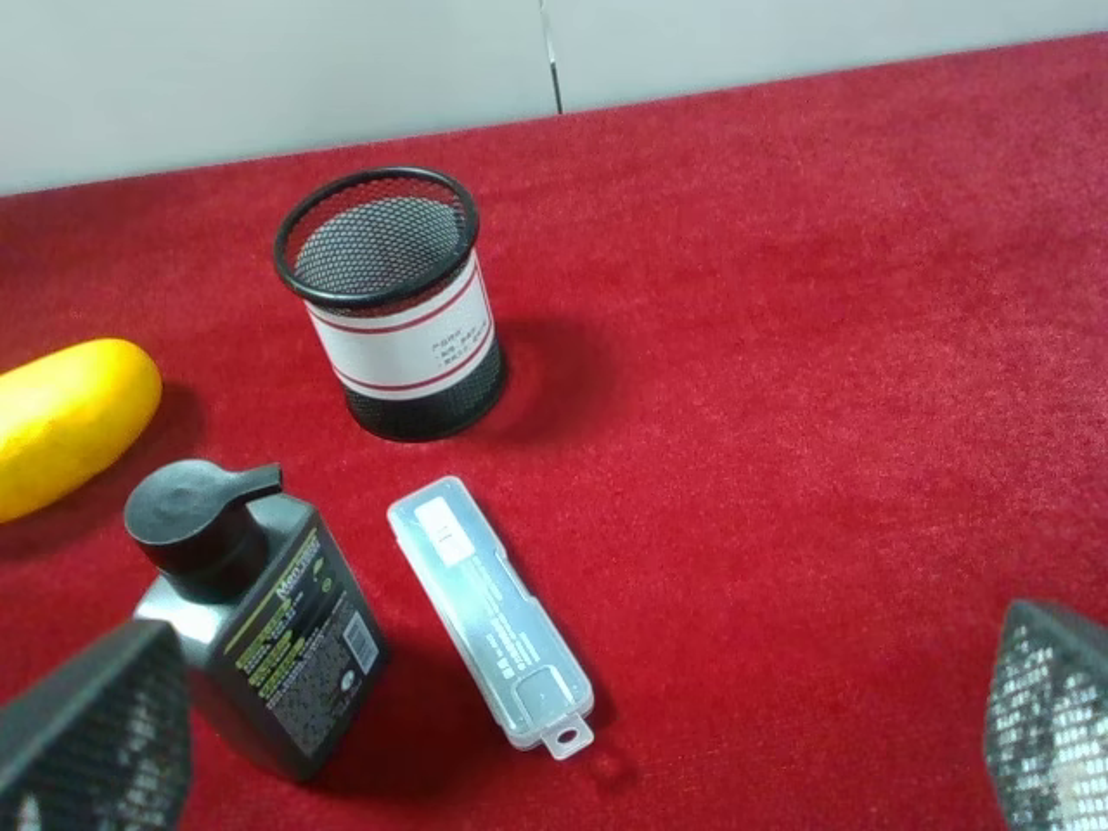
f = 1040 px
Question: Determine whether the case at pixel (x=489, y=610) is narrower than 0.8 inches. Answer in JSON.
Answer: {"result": false}

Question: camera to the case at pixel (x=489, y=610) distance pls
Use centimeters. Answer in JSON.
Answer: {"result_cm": 41}

